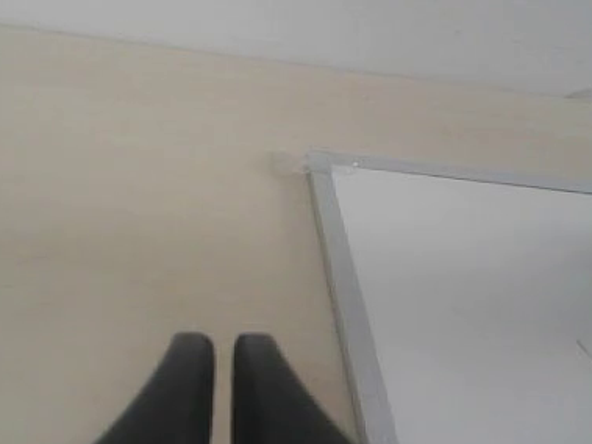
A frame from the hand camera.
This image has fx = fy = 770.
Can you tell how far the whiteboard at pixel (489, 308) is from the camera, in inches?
approximately 16.7 in
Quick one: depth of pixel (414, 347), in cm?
approximately 38.7 cm
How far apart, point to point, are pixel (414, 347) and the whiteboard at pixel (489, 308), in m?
approximately 0.061 m
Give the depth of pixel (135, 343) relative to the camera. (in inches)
approximately 14.4 in
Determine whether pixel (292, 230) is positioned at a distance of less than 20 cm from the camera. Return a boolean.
false
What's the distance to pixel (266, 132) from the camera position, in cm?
approximately 56.1 cm
